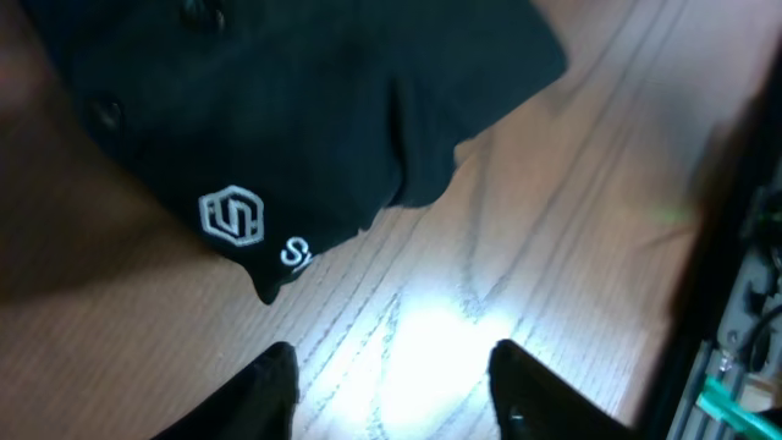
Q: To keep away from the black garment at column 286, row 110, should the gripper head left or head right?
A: right
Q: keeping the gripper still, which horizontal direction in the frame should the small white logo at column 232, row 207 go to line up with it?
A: right
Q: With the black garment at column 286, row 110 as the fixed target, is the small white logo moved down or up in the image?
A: up
